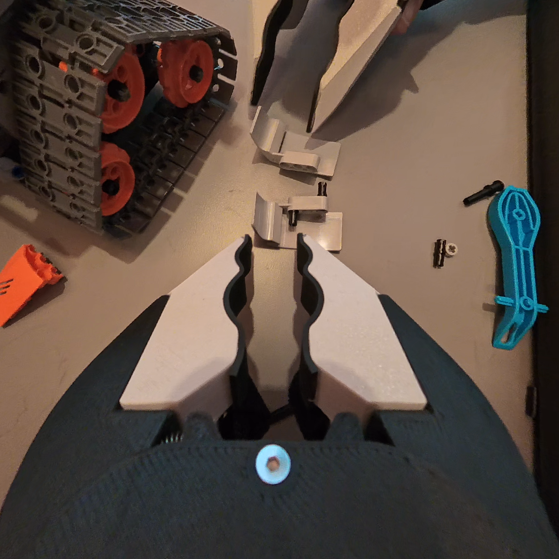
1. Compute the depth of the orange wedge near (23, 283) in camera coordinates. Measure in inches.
5.6 inches
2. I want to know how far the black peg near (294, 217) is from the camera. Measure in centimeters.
16.0 centimeters
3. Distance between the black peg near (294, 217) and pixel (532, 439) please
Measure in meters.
0.178 meters
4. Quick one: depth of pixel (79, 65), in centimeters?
9.3 centimeters
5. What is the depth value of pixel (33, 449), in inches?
2.2 inches
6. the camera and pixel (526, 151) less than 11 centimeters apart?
no
